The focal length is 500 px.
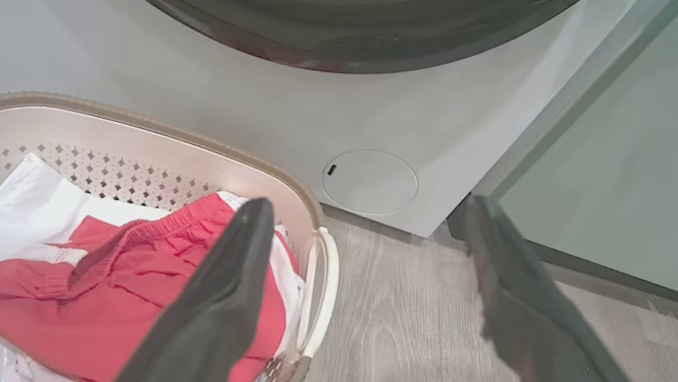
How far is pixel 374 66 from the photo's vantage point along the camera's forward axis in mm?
415

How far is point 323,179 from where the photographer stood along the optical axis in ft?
1.924

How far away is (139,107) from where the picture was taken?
53.5 centimetres

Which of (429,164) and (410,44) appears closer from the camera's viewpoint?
(410,44)

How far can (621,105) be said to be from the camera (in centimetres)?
45.8

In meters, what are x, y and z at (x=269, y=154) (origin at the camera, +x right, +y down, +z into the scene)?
(-0.077, -0.041, 0.565)

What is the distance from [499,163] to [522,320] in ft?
1.665

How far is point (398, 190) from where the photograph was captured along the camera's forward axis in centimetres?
58.4

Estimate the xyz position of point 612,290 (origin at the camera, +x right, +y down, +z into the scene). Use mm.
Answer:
(438, 160, 776)

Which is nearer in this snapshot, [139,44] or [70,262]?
[70,262]

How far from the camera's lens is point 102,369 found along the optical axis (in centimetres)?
34.0

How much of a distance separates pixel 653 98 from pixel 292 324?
389 millimetres

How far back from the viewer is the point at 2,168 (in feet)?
1.441

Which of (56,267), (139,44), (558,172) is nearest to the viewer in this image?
(56,267)

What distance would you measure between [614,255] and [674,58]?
1.033ft

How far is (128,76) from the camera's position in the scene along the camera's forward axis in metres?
0.508

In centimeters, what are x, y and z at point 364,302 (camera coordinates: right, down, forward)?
(3.1, 12.8, 58.9)

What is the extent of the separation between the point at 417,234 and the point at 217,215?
29.1 centimetres

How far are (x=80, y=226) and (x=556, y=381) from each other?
1.510 ft

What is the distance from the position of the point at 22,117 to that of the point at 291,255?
0.243 metres

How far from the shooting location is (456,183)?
56.4 centimetres

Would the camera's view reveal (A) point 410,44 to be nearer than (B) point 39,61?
Yes

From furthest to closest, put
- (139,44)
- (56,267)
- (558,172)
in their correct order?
(558,172) → (139,44) → (56,267)
